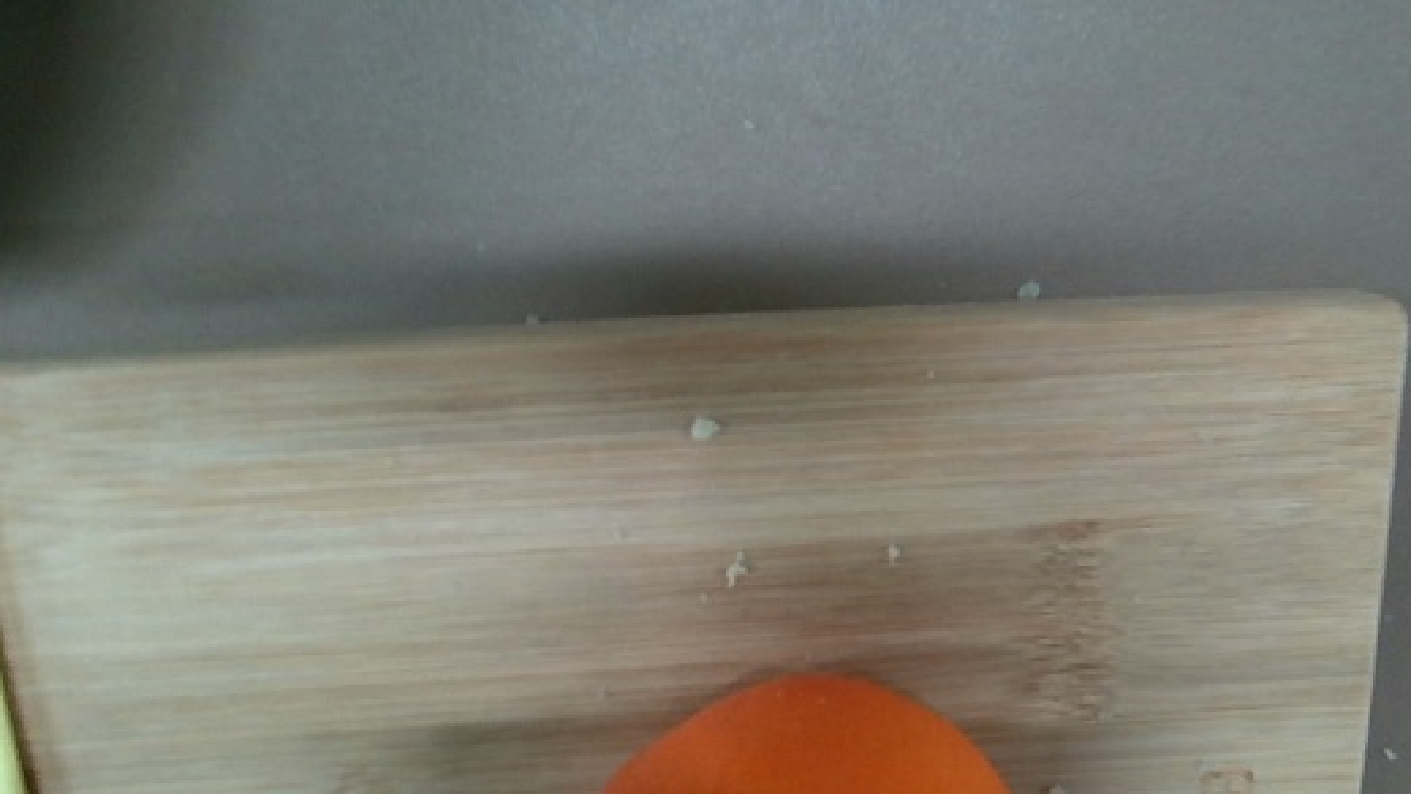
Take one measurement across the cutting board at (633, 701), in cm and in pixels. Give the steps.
True size: about 23.1 cm
Edge pixels: (25, 743), (1373, 652)
Size in the image = sqrt((1373 - 25)^2 + (743 - 652)^2) = 1351 px
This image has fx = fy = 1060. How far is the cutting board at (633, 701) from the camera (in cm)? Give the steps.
Depth = focal length * true size / size in the image = 1060 * 23.1 / 1351 = 18.1 cm
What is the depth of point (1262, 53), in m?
0.171
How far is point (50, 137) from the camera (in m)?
0.164
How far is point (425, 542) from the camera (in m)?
0.170
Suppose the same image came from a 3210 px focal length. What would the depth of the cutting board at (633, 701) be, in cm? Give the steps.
Depth = focal length * true size / size in the image = 3210 * 23.1 / 1351 = 54.9 cm
